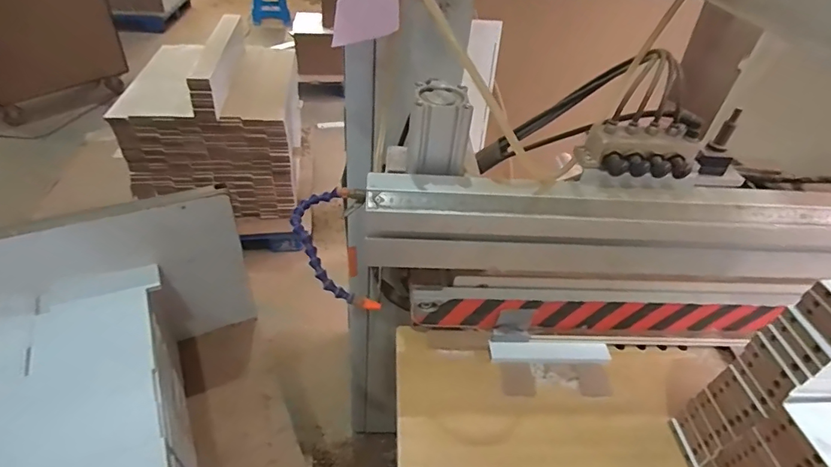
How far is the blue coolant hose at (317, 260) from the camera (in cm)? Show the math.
Edges: (336, 188), (354, 305)
Physical size: about 15.7 cm
Apparent size = sqrt((354 - 336)^2 + (305 - 188)^2) = 118 px
Focal length: about 460 px
Distance = focal length * physical size / apparent size = 460 * 15.7 / 118 = 61.2 cm
